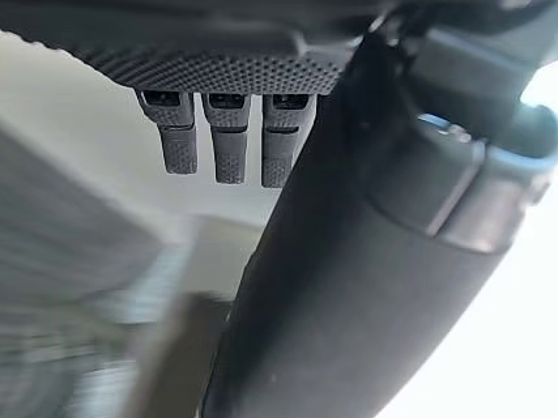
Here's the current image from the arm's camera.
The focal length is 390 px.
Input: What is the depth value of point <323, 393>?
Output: About 0.064 metres.
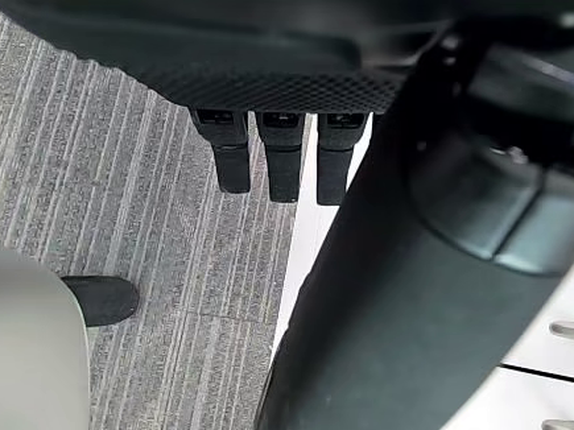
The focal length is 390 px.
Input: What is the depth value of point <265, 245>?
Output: About 0.700 metres.
